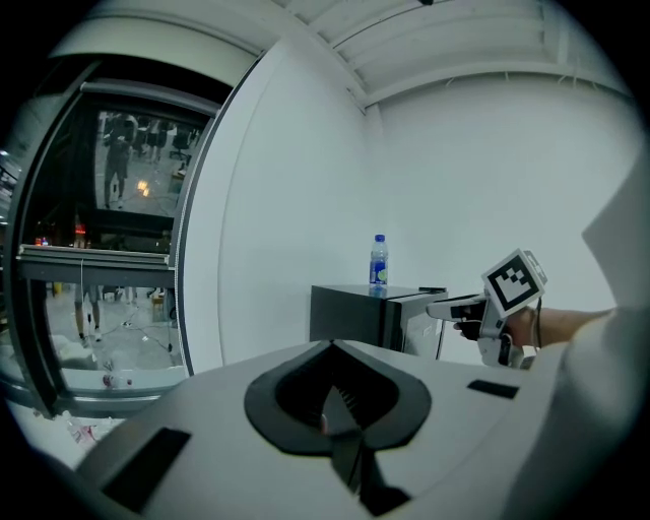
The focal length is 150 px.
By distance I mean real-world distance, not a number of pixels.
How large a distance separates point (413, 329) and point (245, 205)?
0.602 metres

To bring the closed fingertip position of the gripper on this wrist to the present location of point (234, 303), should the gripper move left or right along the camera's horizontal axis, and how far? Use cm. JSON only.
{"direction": "left", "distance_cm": 29.3}

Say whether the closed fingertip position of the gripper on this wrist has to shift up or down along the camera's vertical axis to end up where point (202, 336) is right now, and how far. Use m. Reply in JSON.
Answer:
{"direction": "down", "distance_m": 0.155}

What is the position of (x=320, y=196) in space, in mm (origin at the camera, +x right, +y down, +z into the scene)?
(-30, -308, 690)

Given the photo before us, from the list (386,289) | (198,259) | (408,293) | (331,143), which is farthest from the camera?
(331,143)

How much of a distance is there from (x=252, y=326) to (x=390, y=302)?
1.409ft

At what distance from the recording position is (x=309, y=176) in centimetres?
64.1

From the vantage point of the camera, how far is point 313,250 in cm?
65.7

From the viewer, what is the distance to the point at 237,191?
1.401 feet

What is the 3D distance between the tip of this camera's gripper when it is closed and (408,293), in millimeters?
411

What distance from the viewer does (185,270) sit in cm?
31.2

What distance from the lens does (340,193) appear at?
0.803 metres

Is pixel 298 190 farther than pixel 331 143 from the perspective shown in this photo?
No

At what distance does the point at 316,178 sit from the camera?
26.49 inches

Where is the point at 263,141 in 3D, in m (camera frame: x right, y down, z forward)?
(-0.243, -0.462, 0.476)

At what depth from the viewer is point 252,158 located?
1.491ft

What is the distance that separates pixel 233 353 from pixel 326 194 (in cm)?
76.5

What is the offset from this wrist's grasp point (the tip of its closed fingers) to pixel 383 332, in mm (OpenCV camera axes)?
(121, 109, 210)

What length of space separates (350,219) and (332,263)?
0.299 m

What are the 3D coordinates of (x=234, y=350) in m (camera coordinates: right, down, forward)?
(-0.296, 0.286, 0.405)

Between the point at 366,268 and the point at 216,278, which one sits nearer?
the point at 216,278

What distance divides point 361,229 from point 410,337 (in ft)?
2.405

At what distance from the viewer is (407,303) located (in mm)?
308

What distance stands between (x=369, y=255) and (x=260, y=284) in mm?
738

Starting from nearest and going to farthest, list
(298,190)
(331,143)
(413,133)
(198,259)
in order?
1. (198,259)
2. (298,190)
3. (331,143)
4. (413,133)

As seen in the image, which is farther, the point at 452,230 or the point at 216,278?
the point at 452,230

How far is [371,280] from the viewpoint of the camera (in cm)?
56.8
